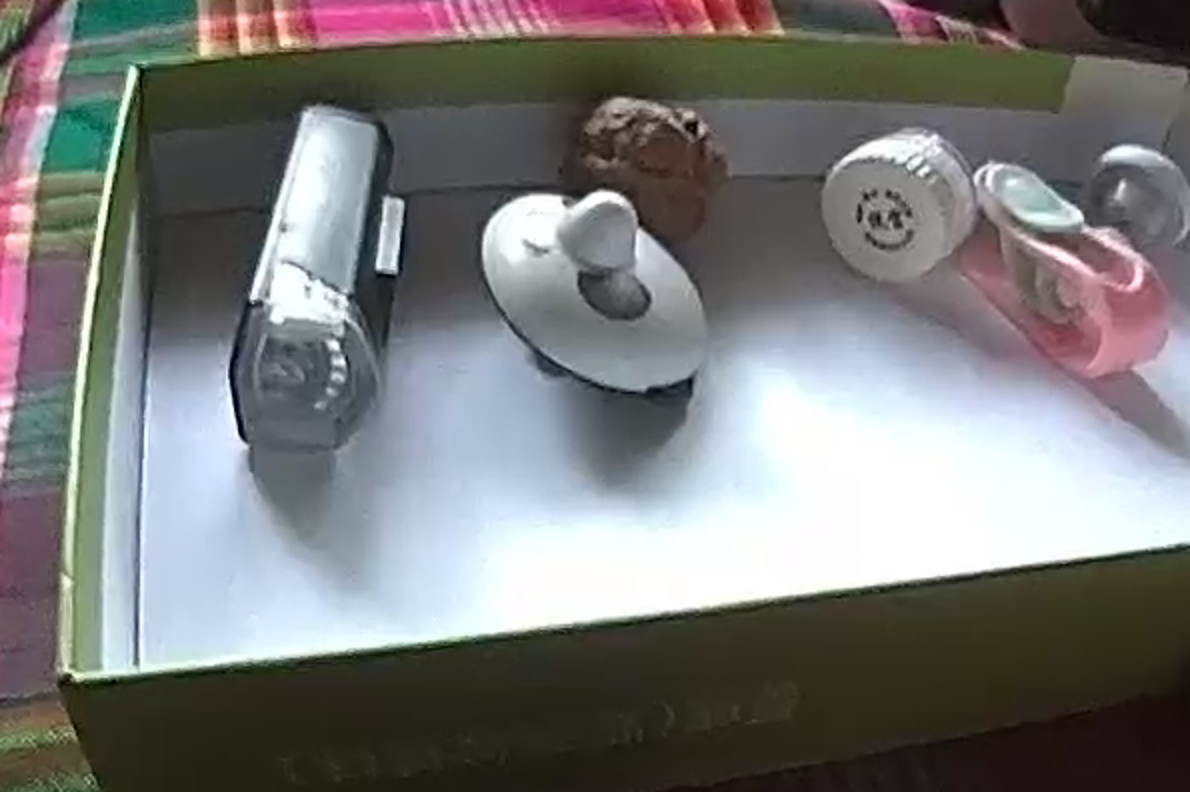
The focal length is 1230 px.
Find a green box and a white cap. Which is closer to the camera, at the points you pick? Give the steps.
Green box: pixel (439, 751), depth: about 13.2 cm
White cap: pixel (899, 201), depth: about 22.2 cm
Comparison: 13.2 < 22.2
Closer to the camera: green box
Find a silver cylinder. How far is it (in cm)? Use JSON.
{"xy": [319, 301], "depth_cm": 16.9}
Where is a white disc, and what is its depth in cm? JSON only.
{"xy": [599, 291], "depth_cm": 19.2}
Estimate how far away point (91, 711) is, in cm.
11.3
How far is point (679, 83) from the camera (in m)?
0.234
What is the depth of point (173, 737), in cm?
11.9
